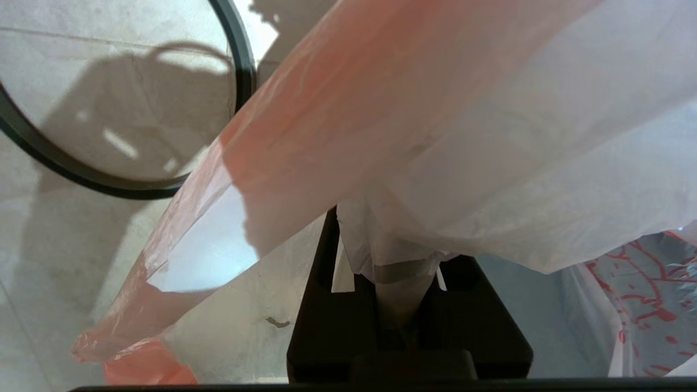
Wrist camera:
Q1. Say the depth of the spot at (x=123, y=23).
[A] 30 cm [B] 49 cm [C] 80 cm
A1. [A]

Q2. What is the Euclidean distance between the spot at (x=25, y=53) and the spot at (x=194, y=47)?
[A] 15 cm [B] 11 cm
A2. [A]

Q3. Report the depth value at the spot at (x=25, y=53).
[A] 59 cm [B] 32 cm
A3. [B]

Q4. Check if the spot at (x=118, y=253) is closer to camera than the spot at (x=93, y=78).
[A] Yes [B] No
A4. [B]

Q5. How far does the spot at (x=194, y=47) lie from the point of view of this shot?
[A] 107 cm [B] 31 cm [C] 17 cm [D] 57 cm
A5. [B]

